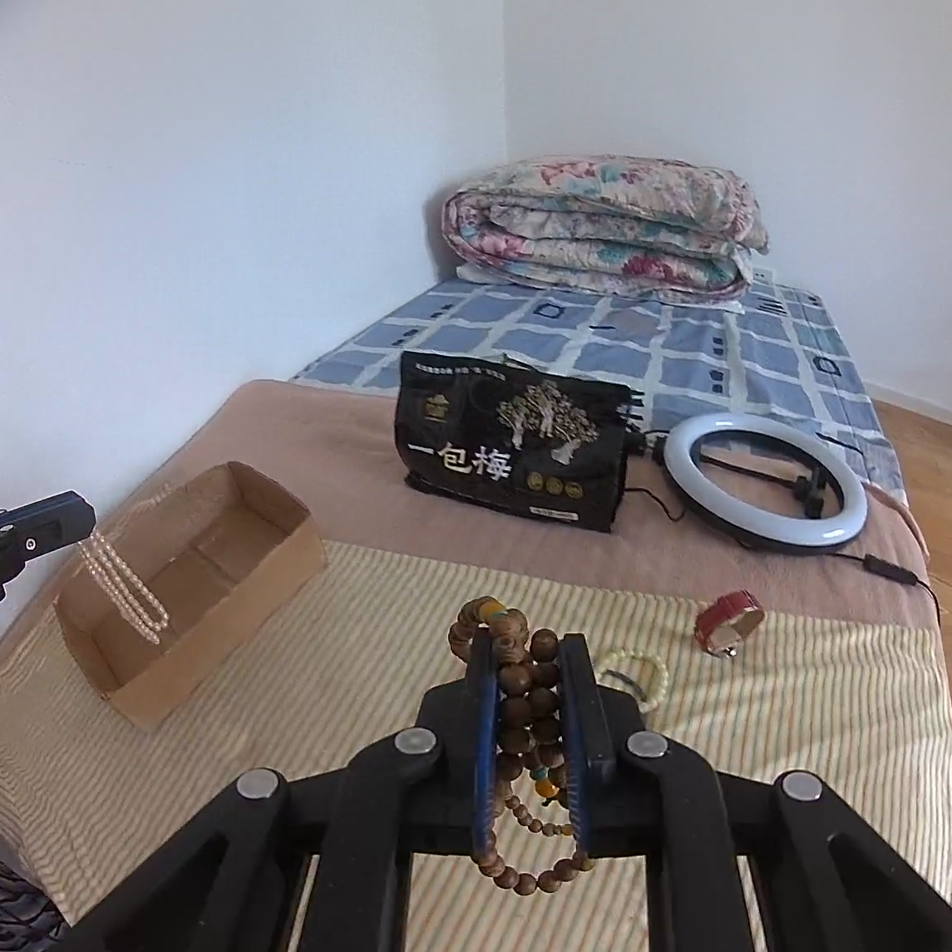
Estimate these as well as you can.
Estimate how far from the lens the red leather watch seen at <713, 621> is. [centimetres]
About 36.4 centimetres.
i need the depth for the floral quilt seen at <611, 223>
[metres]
Looks like 0.989 metres.
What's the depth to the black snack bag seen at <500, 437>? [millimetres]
490 millimetres from the camera.
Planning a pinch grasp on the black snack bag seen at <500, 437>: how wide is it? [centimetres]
It measures about 14.4 centimetres.
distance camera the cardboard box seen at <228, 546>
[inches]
Approximately 18.6 inches.
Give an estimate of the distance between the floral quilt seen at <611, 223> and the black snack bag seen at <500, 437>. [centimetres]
roughly 78.4 centimetres
